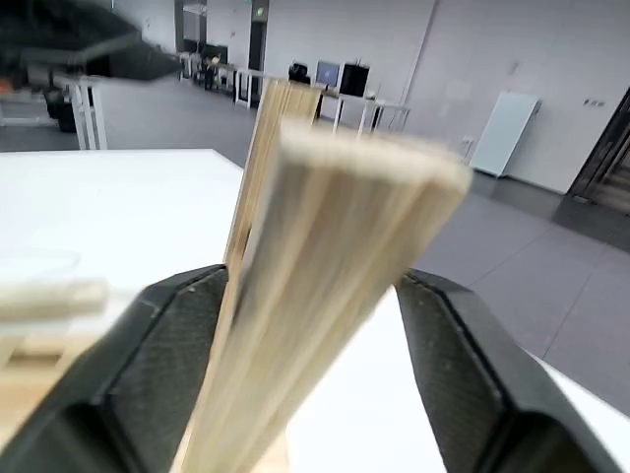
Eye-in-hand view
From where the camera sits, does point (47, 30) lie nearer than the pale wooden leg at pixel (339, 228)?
no
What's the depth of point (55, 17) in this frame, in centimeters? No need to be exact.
approx. 15 cm
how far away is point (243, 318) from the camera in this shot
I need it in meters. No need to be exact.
approx. 0.09 m
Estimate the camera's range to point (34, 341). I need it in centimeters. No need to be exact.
approx. 25 cm
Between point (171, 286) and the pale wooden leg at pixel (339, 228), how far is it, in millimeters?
approx. 43 mm
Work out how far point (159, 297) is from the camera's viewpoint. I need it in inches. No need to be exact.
approx. 3 in
